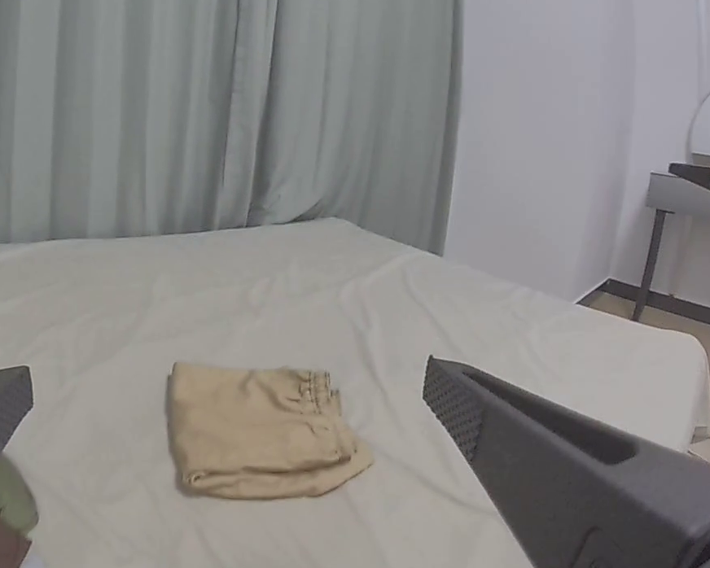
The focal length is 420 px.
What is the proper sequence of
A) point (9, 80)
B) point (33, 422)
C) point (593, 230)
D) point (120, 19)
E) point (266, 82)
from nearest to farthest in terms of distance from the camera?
point (33, 422), point (9, 80), point (120, 19), point (266, 82), point (593, 230)

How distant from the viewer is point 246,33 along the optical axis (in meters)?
1.277

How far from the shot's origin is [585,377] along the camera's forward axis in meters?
0.883

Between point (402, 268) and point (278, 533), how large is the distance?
1.019 m

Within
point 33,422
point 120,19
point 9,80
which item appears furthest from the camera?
point 120,19

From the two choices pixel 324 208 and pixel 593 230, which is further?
pixel 593 230

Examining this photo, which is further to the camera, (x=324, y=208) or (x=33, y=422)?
(x=324, y=208)

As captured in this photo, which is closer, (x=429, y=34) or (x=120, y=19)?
(x=120, y=19)

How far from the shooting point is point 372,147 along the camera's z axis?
1.969 m

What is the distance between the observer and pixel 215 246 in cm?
133.9

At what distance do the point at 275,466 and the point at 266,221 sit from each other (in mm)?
1277

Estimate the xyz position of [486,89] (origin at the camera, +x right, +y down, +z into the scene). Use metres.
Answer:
(0.754, -0.988, 2.150)

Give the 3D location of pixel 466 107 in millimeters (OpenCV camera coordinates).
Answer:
(655, -925, 2235)

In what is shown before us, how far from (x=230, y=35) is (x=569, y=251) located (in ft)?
6.318

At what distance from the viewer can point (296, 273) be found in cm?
123.2

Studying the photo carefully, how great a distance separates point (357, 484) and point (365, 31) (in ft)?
5.705

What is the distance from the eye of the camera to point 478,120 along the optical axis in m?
2.223

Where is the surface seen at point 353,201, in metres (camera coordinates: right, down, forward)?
(0.001, -0.386, 2.017)

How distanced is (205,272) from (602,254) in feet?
7.148

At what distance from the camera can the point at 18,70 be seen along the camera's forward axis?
32.19 inches

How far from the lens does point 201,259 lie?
1215 mm

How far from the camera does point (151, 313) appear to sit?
2.789 feet

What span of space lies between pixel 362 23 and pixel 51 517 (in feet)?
6.304
